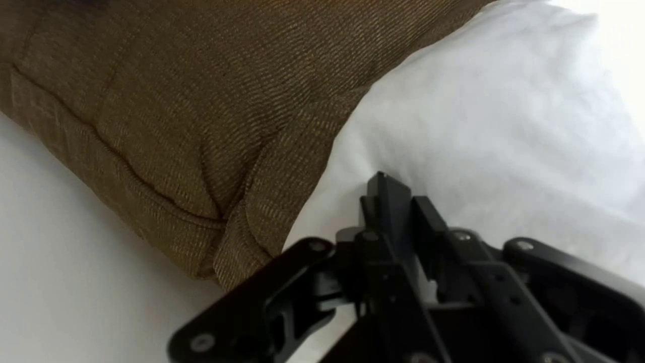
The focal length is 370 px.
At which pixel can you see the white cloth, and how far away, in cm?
[503, 136], 17.3 cm

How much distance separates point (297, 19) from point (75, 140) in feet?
0.809

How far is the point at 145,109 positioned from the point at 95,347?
27.5cm

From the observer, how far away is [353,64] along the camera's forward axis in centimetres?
33.2

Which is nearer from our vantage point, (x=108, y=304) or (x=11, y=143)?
(x=108, y=304)

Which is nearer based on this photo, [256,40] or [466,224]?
[466,224]

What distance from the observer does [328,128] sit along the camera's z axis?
240 millimetres

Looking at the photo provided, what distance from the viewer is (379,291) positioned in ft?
0.302

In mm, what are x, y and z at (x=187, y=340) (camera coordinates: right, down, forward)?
(-30, 35, 81)

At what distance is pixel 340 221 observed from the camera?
20.4 cm

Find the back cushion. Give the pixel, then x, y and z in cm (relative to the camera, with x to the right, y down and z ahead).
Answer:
(201, 116), at (-9.3, -5.1, 28.0)

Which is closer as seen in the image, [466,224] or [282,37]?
[466,224]

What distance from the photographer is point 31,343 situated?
16.10 inches

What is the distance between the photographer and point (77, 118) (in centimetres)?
35.3

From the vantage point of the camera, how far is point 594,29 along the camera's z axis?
0.621 feet

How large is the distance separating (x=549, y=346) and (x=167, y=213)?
288mm

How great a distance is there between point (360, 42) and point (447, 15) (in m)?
0.109

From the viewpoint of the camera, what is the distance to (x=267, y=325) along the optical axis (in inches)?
3.52

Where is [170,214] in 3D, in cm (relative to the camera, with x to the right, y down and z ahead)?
(-12.6, 2.5, 30.2)
